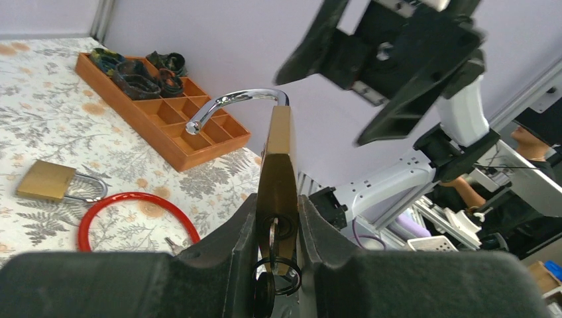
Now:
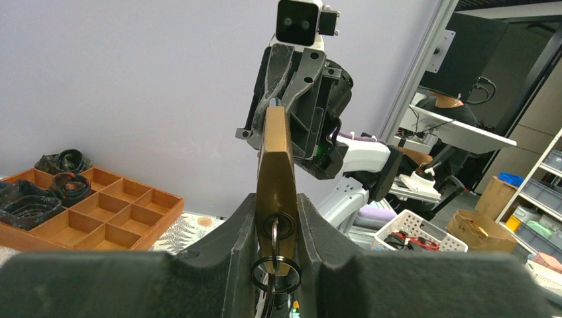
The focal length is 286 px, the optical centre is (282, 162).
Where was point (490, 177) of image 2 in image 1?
[536, 260]
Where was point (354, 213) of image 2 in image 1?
[394, 216]
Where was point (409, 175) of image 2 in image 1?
[456, 212]
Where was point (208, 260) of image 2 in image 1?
on the gripper
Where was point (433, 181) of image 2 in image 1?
[478, 227]
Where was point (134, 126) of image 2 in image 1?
[235, 54]
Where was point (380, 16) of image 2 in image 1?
[509, 32]
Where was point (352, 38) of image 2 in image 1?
hidden
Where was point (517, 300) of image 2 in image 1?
on the gripper
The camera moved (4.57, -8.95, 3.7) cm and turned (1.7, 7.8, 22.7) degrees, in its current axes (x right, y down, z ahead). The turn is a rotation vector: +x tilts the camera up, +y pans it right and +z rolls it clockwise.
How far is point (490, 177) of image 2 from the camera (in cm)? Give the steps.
Same point in image 1: (536, 260)
Lens distortion: small
With the camera's turn undone = (536, 260) rotated by (-1.7, -7.8, -22.7) degrees = (492, 170)
Disparity in y = 170 - 177 = -7 px, too small to triangulate
Depth ≈ 421.0 cm
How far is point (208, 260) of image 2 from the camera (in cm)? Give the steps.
Same point in image 1: it moves with the camera, so can't triangulate
Depth ≈ 6.6 cm
